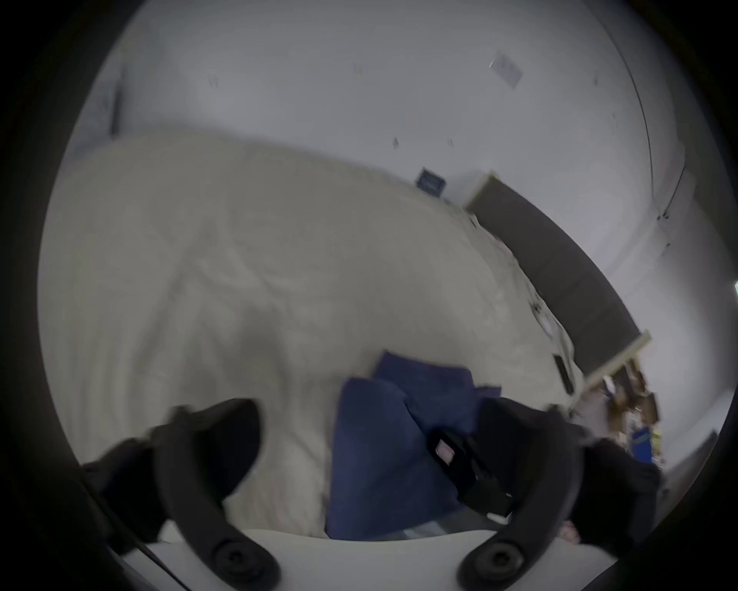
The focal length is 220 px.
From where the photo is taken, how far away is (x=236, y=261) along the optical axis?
0.231 m

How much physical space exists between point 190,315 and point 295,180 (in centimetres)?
37.3

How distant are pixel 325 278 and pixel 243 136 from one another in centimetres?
62.1

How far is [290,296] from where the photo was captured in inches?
9.63

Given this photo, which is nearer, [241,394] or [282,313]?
[241,394]

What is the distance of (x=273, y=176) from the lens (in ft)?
1.280

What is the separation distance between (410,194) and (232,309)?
0.721 m

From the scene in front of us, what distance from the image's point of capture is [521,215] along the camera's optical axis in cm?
83.6

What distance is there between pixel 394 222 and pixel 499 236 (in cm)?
72.7

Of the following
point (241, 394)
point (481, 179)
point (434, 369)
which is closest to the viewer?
point (241, 394)

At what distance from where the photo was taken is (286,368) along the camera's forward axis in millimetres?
194

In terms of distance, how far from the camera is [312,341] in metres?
0.226

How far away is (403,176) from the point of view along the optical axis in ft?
3.444

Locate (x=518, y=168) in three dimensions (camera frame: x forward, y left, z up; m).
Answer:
(1.052, -0.975, 0.841)

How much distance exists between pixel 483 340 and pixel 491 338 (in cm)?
4.0

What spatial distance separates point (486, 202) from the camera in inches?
40.48

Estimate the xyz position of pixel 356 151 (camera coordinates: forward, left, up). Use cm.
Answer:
(92.0, 6.4, 71.4)

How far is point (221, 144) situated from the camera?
1.283 feet

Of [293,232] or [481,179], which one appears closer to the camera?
[293,232]

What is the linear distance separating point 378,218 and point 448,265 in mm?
204

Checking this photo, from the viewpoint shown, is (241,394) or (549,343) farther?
(549,343)

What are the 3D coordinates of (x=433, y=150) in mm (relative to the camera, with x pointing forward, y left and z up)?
(960, -339, 773)

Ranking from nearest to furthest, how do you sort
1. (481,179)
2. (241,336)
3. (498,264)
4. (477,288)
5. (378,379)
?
(241,336) < (378,379) < (477,288) < (498,264) < (481,179)
